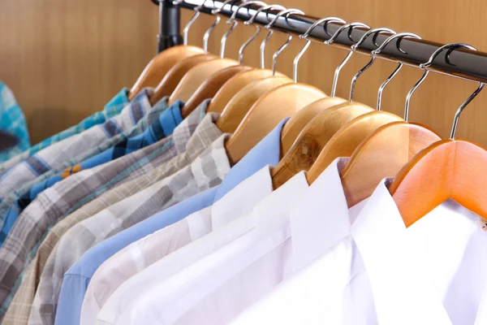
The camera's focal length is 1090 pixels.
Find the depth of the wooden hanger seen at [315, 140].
43.5 inches

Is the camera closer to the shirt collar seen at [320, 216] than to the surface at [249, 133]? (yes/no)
yes

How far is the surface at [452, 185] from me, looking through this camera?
37.5 inches

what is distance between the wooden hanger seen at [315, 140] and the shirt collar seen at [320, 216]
5.7 inches

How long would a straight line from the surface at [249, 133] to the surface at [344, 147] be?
7.2 inches

